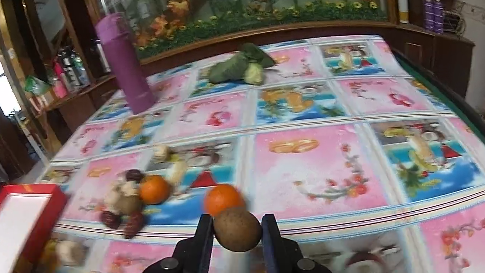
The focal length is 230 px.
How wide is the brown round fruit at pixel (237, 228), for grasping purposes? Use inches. I'd put it at 1 inch.
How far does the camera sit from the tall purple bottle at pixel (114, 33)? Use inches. The camera is 13 inches from the tall purple bottle at pixel (114, 33).
